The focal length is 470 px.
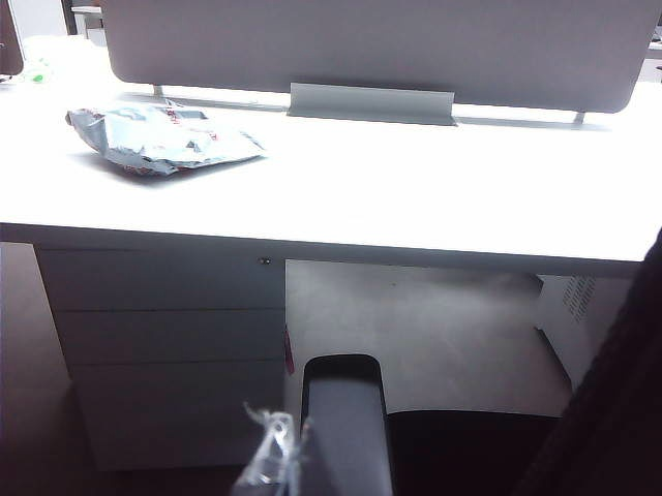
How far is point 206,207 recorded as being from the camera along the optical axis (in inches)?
22.60

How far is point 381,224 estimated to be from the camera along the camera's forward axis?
565 mm

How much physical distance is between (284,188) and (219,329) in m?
0.35

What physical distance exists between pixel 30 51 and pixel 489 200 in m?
1.22

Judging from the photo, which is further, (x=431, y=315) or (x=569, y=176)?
(x=431, y=315)

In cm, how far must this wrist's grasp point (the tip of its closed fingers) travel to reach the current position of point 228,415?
94.5

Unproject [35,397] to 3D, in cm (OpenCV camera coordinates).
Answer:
(-77.3, 37.7, 119.8)

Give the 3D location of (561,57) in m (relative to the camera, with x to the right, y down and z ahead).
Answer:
(0.494, -0.429, 1.053)

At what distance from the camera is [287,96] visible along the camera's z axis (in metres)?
1.10

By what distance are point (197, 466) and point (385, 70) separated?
3.186 ft

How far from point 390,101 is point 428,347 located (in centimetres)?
85.6

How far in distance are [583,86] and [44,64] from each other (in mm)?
1308

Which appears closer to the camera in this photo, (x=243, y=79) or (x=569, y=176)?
(x=569, y=176)

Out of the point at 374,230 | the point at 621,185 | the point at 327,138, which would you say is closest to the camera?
the point at 374,230

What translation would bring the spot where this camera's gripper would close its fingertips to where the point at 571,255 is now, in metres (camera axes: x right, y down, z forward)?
(0.268, -0.031, 0.432)

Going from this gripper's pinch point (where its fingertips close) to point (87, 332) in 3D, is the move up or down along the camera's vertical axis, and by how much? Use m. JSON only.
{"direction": "down", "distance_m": 0.112}

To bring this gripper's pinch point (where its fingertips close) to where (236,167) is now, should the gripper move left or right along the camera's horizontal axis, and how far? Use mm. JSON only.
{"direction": "left", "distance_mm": 146}

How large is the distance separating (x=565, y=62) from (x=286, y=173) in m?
0.75

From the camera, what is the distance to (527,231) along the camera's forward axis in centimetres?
57.6

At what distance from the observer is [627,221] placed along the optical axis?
0.62m

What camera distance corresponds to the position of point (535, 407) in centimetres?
136.8

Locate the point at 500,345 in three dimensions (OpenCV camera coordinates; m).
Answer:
(0.546, 0.329, 1.604)

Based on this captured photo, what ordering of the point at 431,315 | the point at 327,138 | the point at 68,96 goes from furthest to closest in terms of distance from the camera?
the point at 431,315, the point at 68,96, the point at 327,138

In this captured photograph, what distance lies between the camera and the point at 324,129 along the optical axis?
36.94 inches

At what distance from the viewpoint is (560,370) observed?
1.51m

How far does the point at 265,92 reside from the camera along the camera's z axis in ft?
3.56

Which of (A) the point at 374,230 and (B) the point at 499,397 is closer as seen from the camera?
(A) the point at 374,230
